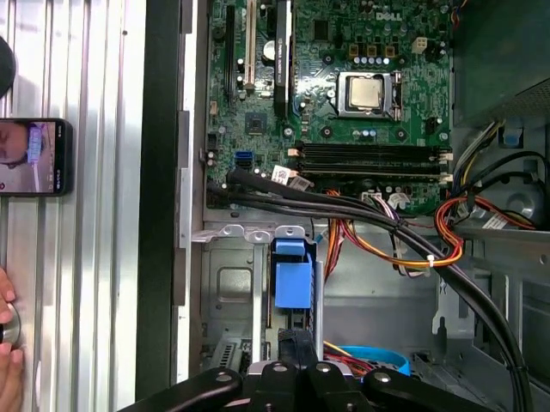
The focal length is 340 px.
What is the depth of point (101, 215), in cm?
35.3
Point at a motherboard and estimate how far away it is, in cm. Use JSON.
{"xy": [329, 98], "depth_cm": 33.9}
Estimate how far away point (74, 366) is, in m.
0.35
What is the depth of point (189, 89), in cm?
19.0
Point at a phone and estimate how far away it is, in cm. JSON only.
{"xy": [35, 145], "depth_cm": 34.0}
